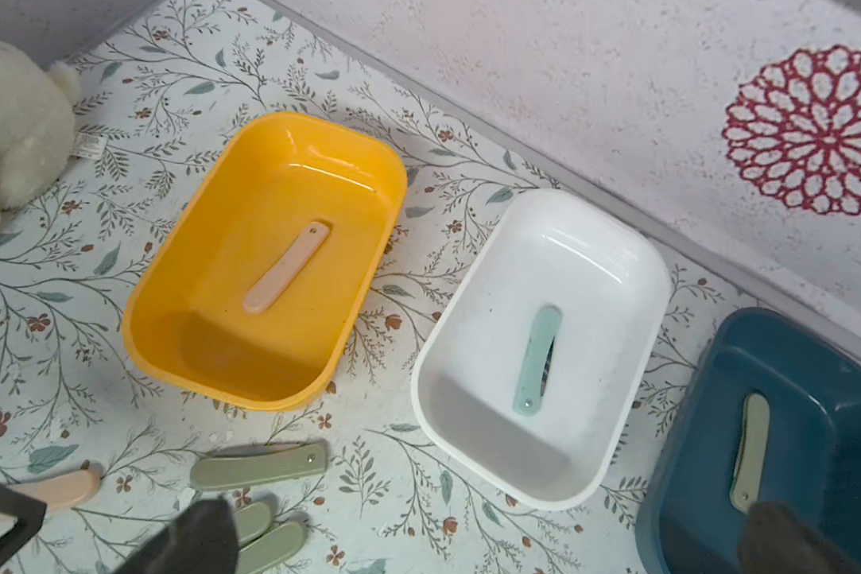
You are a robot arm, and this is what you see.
- Distance from the end of the fingers to the yellow box near (162,334), please. Answer in a sentence.
- Distance from the claw tips to the yellow box near (162,334) is estimated at 43.7 centimeters.
- On which side, left or right, of the fingers is the dark blue box near (684,506)? Answer in a sentence.
- In the photo, the dark blue box near (684,506) is found to the right of the gripper.
- Tool tip moves 15 centimeters along its heading. Still short of the dark blue box near (684,506) afterwards? Yes or no?
- Yes.
